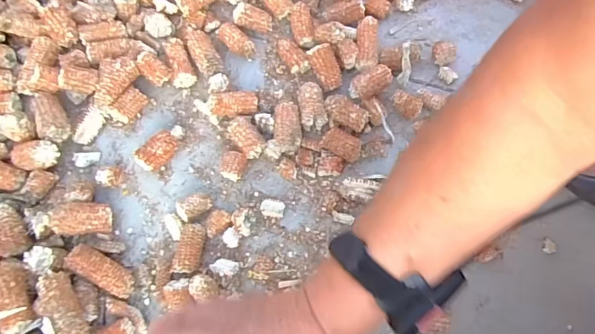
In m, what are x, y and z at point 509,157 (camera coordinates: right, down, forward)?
(0.118, -0.005, 0.235)

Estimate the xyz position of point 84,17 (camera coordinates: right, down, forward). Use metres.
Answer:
(-0.281, -0.198, 0.557)

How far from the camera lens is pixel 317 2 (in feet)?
1.965

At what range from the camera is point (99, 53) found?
0.539 meters

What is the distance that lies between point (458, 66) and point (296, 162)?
0.892 feet

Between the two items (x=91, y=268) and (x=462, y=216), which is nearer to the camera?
(x=462, y=216)

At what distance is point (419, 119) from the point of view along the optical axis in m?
0.546

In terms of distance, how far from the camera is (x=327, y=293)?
29.8cm

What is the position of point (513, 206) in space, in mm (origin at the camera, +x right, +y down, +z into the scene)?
(128, 23, 249)

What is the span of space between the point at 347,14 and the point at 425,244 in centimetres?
40.7

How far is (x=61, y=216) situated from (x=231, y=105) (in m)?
0.224

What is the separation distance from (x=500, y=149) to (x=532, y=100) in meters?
0.030

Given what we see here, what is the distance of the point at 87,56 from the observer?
54.1 centimetres

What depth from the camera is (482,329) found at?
47.0cm

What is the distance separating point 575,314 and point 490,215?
333mm

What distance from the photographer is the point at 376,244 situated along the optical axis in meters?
0.279

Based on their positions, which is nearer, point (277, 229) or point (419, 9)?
point (277, 229)

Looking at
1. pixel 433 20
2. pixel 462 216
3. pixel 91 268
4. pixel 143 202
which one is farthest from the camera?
pixel 433 20

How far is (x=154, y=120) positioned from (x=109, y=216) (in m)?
0.136

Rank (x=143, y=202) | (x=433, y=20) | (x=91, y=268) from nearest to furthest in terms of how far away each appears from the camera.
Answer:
(x=91, y=268)
(x=143, y=202)
(x=433, y=20)

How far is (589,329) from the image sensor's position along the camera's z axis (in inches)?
18.61

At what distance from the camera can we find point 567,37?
0.642ft

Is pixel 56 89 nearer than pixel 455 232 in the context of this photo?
No
